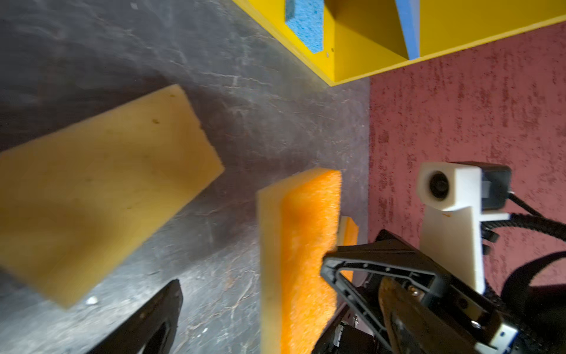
The estimated depth of the smooth pale yellow foam block at x=97, y=182 from the camera is 0.110 metres.
The end effector points straight at the smooth pale yellow foam block at x=97, y=182 after shifting 0.100 metres to the left and 0.035 metres up.
The horizontal offset in the image from the tool tip to the sponge at x=297, y=14 is 0.025 metres to the right.
Seen from the wrist camera, the sponge at x=297, y=14 sits off the gripper axis vertically, at 0.145 metres up.
